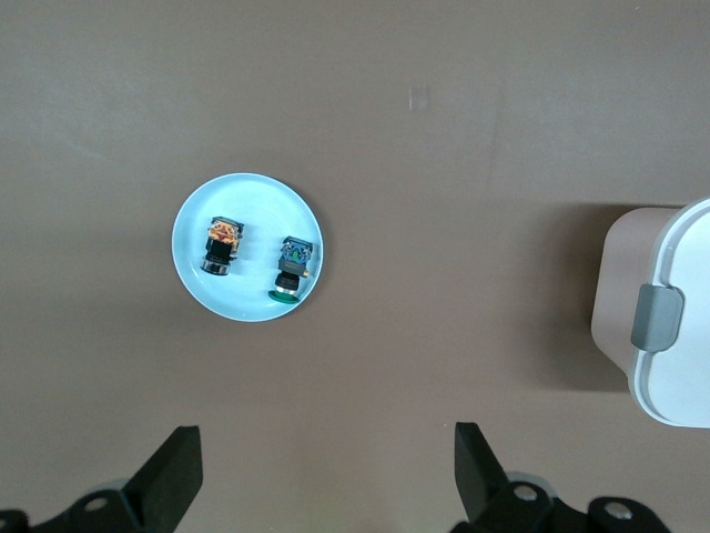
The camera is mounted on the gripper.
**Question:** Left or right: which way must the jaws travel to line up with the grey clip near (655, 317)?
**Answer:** right

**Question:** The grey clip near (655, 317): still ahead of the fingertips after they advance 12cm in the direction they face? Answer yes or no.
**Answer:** yes

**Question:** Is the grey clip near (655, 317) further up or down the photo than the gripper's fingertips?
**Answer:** up

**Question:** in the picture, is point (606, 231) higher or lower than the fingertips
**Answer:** higher

